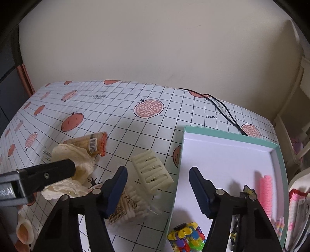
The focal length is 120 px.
Measured from the camera, the table at pixel (120, 108) is 27 cm away.
In camera coordinates, the shallow teal-rimmed tray at pixel (228, 135) has a depth of 18 cm.
The range from the camera to pixel (113, 159) is 19 cm.
In terms of distance to the camera, between pixel (246, 171) and pixel (117, 69) the larger belongs to pixel (117, 69).
